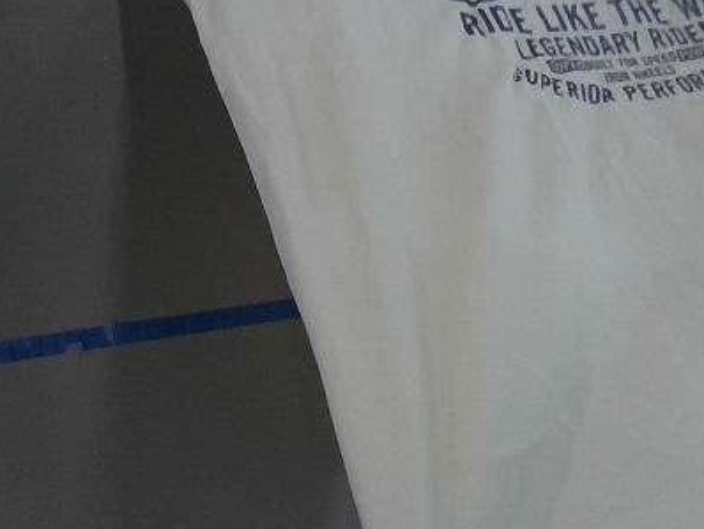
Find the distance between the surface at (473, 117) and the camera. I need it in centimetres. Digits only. 35.2
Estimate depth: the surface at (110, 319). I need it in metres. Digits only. 0.379
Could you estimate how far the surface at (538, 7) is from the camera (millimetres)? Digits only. 386
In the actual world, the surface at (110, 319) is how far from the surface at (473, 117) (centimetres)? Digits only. 18.7
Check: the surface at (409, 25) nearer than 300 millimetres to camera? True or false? False.
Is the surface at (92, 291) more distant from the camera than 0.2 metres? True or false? True.
